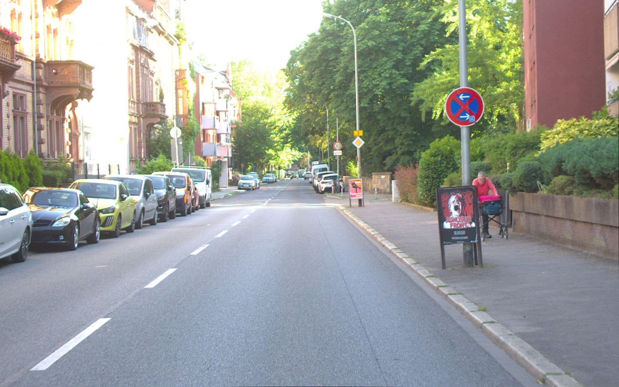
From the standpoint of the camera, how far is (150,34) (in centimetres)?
7140

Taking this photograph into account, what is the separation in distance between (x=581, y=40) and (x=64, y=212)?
2265 centimetres

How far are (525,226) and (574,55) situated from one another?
16.5 m

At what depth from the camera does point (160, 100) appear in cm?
7463

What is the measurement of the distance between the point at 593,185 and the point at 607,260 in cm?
226

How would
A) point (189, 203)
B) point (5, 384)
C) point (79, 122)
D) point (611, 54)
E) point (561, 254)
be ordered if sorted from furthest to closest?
point (79, 122) → point (189, 203) → point (611, 54) → point (561, 254) → point (5, 384)

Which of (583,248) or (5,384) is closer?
(5,384)

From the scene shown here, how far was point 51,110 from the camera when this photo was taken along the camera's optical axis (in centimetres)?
4299

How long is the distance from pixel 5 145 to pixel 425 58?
43314 mm

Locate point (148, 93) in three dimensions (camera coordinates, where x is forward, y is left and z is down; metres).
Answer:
(69.95, 10.09, -6.02)

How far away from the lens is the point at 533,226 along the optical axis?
23715 millimetres

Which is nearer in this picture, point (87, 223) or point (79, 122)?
point (87, 223)

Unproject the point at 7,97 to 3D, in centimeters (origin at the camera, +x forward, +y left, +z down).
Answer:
(3717, 1010, -306)

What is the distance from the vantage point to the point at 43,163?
36.4m

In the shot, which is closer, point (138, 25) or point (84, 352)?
point (84, 352)

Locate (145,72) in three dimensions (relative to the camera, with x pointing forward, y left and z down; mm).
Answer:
(69740, 10196, -7368)

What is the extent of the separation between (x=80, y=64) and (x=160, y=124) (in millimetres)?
29788

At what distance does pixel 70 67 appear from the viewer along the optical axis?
43854 mm

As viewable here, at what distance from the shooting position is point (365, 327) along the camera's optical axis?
11027 mm

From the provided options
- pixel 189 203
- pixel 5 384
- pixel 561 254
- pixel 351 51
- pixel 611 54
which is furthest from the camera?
pixel 351 51

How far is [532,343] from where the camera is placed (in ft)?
31.6

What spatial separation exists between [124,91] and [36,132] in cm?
1787

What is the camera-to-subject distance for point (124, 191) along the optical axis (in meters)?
29.3
